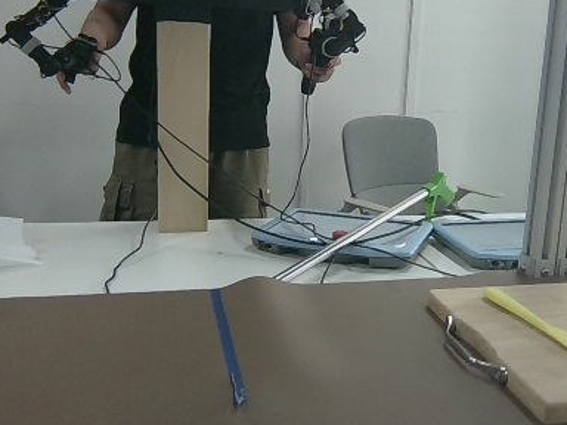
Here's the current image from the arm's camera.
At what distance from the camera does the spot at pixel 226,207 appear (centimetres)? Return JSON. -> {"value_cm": 160.2}
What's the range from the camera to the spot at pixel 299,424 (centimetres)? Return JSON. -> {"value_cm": 54.9}
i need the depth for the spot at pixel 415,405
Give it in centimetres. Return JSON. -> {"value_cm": 57.0}
